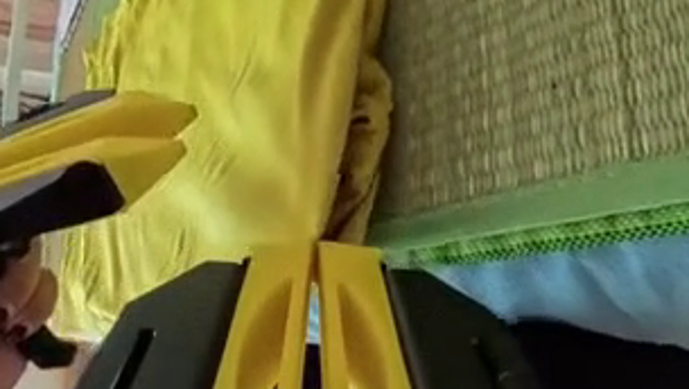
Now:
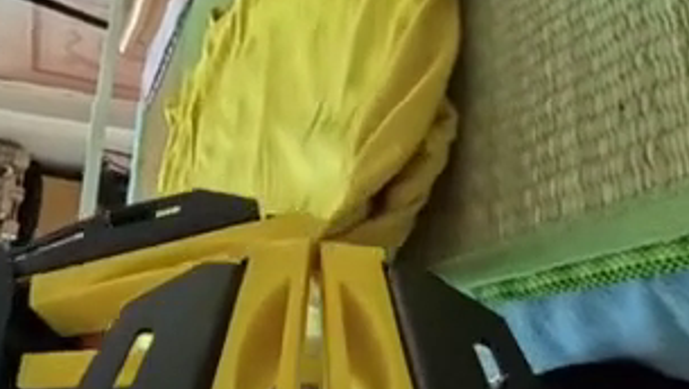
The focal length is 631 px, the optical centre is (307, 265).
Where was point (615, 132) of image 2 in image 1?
[548, 111]
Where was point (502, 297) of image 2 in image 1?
[438, 261]
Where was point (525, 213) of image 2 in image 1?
[458, 183]
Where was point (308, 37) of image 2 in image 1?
out of view
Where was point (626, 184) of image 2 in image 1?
[557, 162]
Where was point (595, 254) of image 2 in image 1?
[526, 225]
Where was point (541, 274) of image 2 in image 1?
[474, 241]
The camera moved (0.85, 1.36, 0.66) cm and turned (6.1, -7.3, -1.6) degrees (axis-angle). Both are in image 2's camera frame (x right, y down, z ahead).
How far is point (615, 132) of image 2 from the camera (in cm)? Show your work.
Same point in image 1: (548, 111)
Lens distortion: too large to triangulate
Depth by eye ~ 17.9 cm
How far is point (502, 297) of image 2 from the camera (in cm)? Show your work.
Same point in image 1: (438, 261)
Lens distortion: small
Without the rotation = (438, 261) rotated by (-6.1, 7.3, 1.6) degrees = (525, 335)
Shift in y = 335 - 297 = 38 px
Pixels from centre = 335 - 265 = 70 px
Depth = (focal length * move down - pixels from centre * move ahead) / shift = (631 * 1.36 - 70 * 0.66) / 38 = (858.16 - 46.2) / 38 = 811.96 / 38 = 21.4 cm
